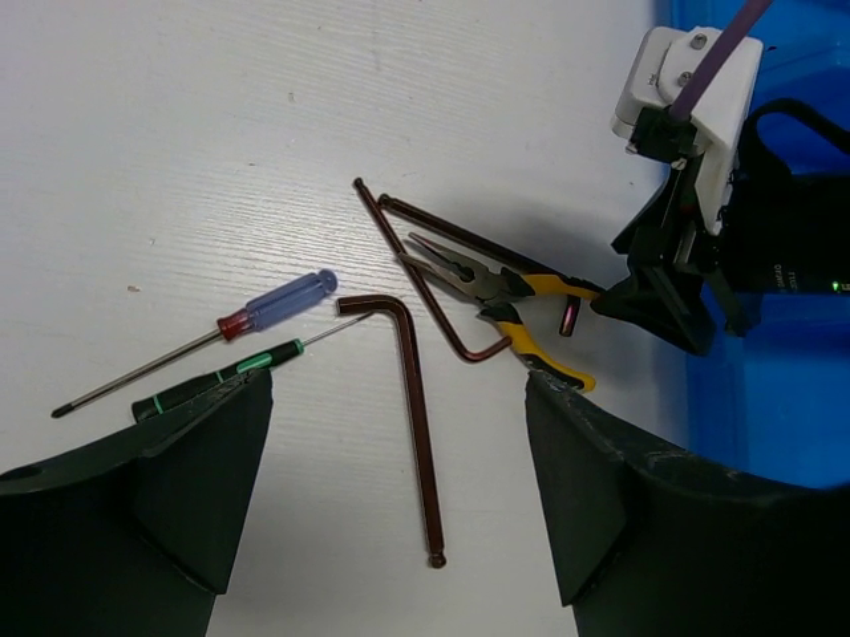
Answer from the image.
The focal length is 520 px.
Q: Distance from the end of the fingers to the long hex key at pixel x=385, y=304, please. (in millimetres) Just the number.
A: 185
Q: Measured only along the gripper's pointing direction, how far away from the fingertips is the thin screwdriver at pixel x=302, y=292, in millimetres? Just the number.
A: 132
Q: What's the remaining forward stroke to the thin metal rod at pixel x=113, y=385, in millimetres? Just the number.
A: 75
